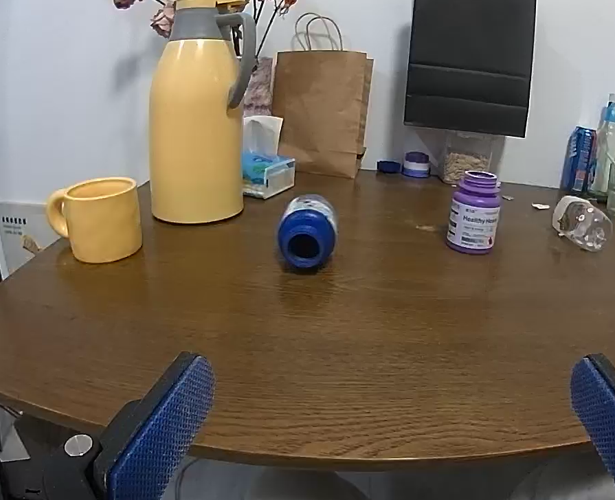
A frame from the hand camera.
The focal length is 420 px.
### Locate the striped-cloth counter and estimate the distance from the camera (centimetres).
Not found.

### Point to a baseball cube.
Not in this picture.

### For this image, determine the depth of the brown table at (394,345). Measure in centimetres.
About 32.9 centimetres.

### Any yellow thermos in view? Write 1 for yes and 0 for no.
1

### distance from camera to the blue bottle at (308,232) (centimetres)?
About 42.2 centimetres.

